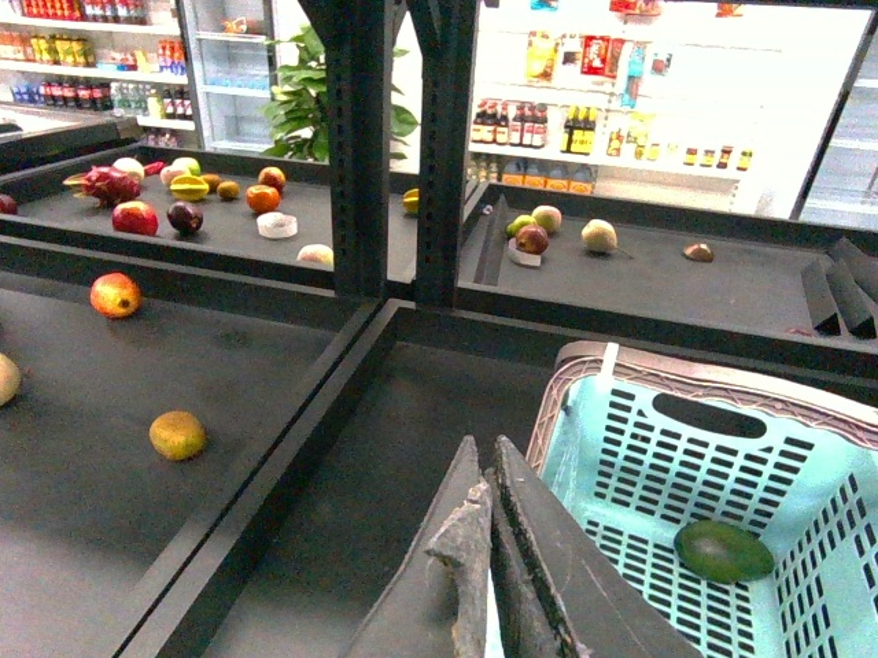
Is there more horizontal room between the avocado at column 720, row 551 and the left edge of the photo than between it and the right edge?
yes

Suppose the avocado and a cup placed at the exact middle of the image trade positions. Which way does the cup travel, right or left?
right

